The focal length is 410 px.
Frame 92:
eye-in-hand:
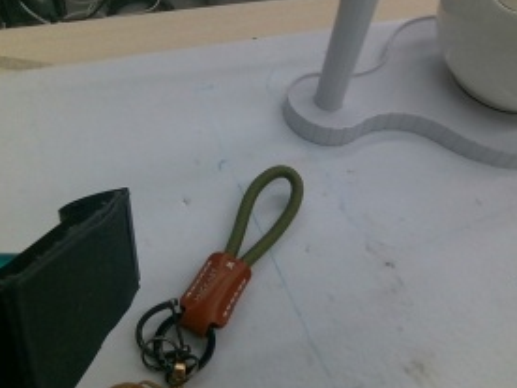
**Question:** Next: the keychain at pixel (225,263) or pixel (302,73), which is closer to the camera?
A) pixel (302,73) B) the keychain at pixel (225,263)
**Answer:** B

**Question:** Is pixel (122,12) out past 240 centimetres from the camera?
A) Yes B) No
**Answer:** B

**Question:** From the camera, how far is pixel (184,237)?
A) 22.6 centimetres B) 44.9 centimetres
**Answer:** A

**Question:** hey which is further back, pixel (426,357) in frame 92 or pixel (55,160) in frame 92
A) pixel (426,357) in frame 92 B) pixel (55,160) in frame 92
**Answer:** B

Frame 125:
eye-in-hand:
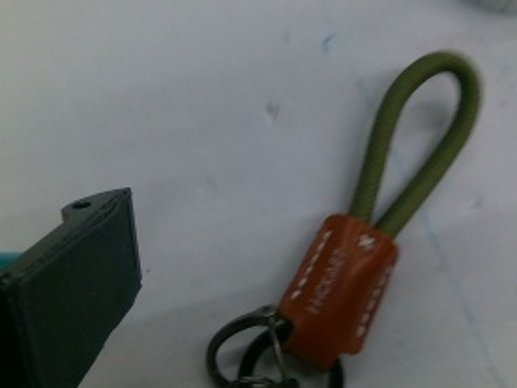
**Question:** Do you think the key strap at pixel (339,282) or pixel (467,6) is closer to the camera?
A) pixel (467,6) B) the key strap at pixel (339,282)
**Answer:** B

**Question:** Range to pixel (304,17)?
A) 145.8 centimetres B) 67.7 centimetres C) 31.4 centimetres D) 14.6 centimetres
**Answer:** D

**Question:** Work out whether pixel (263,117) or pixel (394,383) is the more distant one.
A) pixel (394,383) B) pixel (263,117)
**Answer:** B

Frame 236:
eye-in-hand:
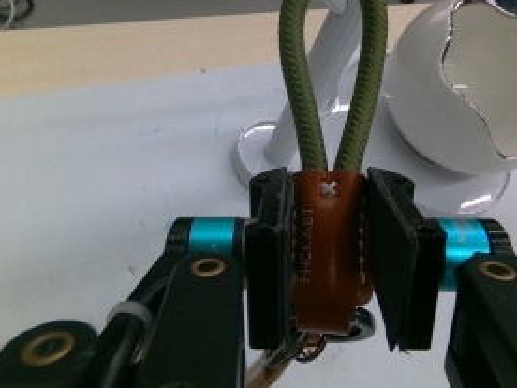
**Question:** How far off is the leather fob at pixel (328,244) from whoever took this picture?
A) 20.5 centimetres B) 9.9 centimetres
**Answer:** B

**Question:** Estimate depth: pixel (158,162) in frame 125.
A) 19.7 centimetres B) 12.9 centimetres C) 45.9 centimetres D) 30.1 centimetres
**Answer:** B

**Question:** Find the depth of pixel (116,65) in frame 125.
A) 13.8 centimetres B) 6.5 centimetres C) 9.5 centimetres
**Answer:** A

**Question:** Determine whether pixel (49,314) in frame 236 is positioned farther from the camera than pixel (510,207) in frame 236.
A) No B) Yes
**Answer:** A

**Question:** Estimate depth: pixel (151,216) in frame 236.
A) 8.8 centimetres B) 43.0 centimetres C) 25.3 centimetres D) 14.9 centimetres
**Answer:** C

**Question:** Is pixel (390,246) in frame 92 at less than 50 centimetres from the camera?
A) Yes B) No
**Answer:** A

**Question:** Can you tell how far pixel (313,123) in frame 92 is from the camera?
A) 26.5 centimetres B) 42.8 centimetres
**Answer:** A

